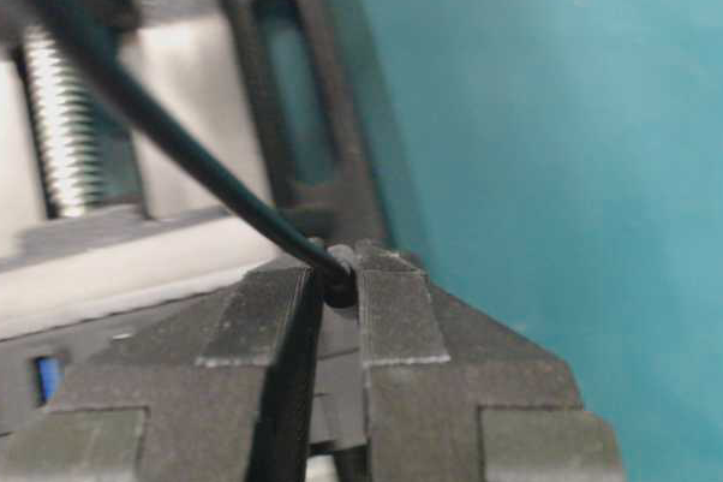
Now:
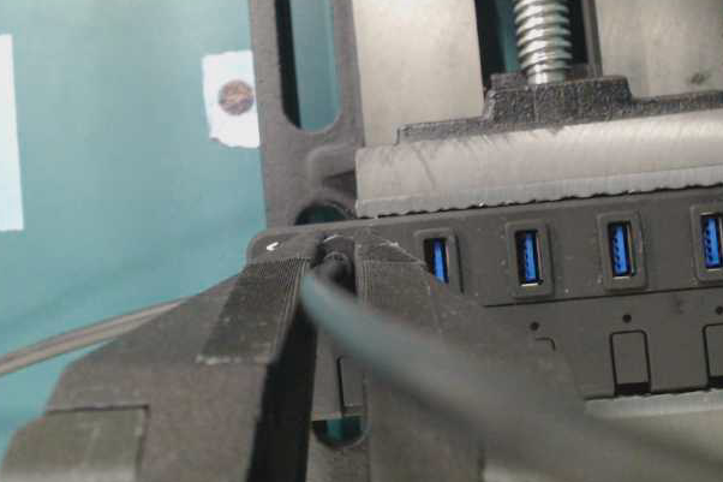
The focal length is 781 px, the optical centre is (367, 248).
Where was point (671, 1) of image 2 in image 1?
[208, 132]
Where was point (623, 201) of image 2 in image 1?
[133, 316]
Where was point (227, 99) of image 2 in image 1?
out of view
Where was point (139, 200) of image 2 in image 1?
out of view
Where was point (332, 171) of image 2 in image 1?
out of view
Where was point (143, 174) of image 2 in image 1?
out of view
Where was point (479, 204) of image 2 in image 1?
[7, 337]
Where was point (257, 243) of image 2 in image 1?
out of view
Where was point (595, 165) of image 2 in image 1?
[105, 286]
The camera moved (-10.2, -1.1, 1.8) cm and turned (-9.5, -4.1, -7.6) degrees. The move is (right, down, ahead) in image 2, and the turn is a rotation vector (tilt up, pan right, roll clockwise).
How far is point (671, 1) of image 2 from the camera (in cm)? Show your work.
Same point in image 1: (208, 132)
Lens distortion: small
Corrected for the turn = (208, 132) rotated by (9.5, 4.1, 7.6) degrees = (286, -20)
Shift in x = 286 - 671 = -385 px
Pixels from centre = 286 - 367 = -81 px
Depth = (focal length · move right - pixels from centre · move ahead) / shift = (781 · (-10.2) - (-81) · 1.8) / (-385) = (-7966.2 - (-145.8)) / (-385) = -7820.4 / (-385) = 20.3 cm
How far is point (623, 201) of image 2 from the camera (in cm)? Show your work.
Same point in image 1: (133, 316)
Lens distortion: small
Corrected for the turn = (133, 316) rotated by (9.5, 4.1, 7.6) degrees = (194, 159)
Shift in x = 194 - 623 = -429 px
Pixels from centre = 194 - 367 = -173 px
Depth = (focal length · move right - pixels from centre · move ahead) / shift = (781 · (-10.2) - (-173) · 1.8) / (-429) = (-7966.2 - (-311.4)) / (-429) = -7654.8 / (-429) = 17.8 cm
